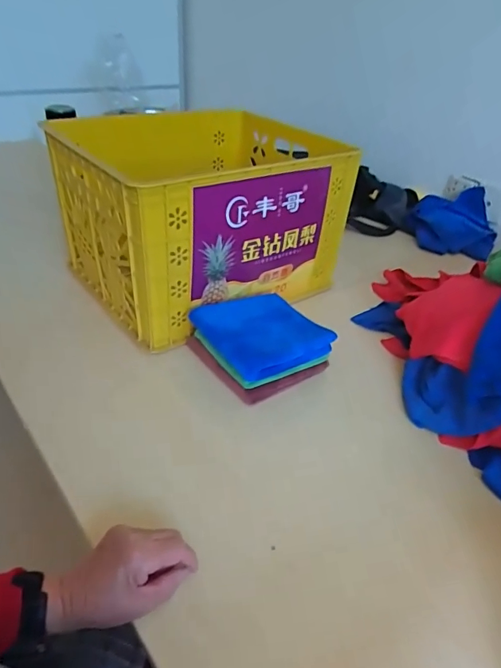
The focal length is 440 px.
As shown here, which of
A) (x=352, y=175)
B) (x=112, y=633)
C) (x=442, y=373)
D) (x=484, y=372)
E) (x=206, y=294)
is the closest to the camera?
(x=112, y=633)

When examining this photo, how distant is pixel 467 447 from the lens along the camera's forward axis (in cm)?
63.4

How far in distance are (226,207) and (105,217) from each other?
0.207m

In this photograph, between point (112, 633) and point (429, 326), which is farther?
point (429, 326)

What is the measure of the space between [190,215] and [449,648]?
0.608 meters

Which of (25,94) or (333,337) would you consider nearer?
(333,337)

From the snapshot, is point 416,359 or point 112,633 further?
point 416,359

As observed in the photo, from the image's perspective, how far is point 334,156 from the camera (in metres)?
0.809

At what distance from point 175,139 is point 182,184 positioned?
47.6 cm

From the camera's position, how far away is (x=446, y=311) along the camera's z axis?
72.1 cm

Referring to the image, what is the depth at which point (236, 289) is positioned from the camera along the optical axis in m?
0.804

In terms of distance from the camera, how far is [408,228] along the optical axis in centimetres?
137.5

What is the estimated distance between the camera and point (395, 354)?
81.6 cm

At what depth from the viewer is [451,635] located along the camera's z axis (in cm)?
45.4

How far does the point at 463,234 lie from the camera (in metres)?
1.304

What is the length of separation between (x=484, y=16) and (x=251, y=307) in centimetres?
108.2

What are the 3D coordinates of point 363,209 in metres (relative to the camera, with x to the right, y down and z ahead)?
(0.377, -0.415, 1.480)

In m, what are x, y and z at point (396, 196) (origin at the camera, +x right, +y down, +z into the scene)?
(0.476, -0.448, 1.445)

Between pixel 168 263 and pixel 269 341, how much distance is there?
0.651ft

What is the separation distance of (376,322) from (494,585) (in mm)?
511

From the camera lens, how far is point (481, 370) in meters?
0.619

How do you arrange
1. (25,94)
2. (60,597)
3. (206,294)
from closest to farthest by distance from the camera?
(60,597) < (206,294) < (25,94)

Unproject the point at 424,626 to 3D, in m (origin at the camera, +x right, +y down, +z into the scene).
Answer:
(0.182, 0.307, 0.467)
